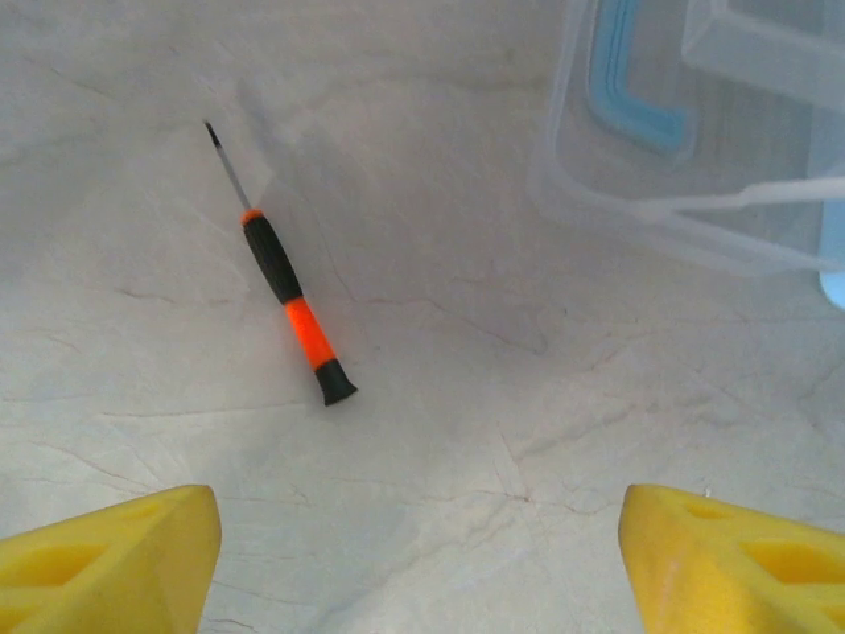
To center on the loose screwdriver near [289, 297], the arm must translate left.
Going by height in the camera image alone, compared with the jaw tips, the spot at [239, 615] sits lower.
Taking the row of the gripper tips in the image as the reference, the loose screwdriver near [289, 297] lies above it.
